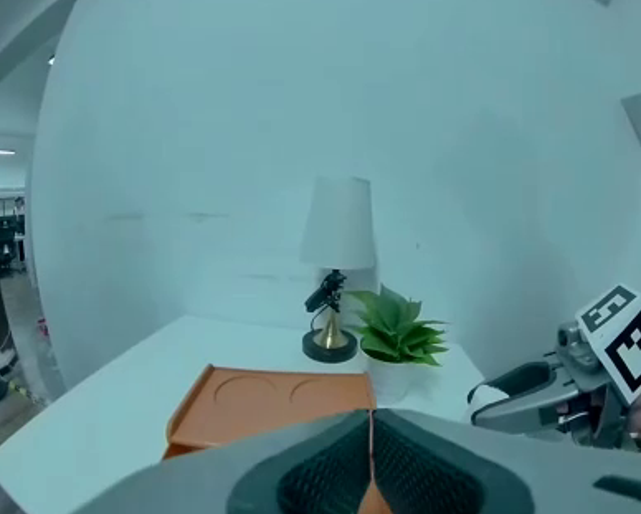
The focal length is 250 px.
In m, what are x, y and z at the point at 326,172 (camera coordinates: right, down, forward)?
(0.011, -0.210, 0.616)

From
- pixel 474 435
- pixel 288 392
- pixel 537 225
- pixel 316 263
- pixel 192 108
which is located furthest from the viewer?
pixel 192 108

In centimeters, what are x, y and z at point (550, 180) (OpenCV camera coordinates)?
(62.4, -23.7, 51.1)

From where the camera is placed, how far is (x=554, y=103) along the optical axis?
0.479m

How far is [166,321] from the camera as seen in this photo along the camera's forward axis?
2.462ft

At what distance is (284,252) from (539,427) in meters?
0.613

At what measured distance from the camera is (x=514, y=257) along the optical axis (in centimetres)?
55.5

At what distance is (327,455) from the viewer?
6.5 cm

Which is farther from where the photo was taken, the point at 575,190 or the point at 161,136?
the point at 161,136

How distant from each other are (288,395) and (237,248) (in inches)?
18.12

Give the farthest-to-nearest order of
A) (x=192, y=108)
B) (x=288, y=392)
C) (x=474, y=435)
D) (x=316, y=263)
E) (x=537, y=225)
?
1. (x=192, y=108)
2. (x=537, y=225)
3. (x=316, y=263)
4. (x=288, y=392)
5. (x=474, y=435)

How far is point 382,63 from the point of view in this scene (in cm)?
55.7

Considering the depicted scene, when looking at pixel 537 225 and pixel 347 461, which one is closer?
pixel 347 461

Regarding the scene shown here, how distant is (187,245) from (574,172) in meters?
1.143

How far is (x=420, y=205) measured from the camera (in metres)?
0.588

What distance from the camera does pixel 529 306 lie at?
22.02 inches

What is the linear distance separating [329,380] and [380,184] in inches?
18.36

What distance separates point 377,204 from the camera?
0.606 meters

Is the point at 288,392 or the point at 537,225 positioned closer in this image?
the point at 288,392

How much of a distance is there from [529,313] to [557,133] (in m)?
0.543

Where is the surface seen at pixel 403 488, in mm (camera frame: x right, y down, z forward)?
(27, 84, 64)

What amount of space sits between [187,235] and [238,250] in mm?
169

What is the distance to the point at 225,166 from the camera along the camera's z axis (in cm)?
65.7
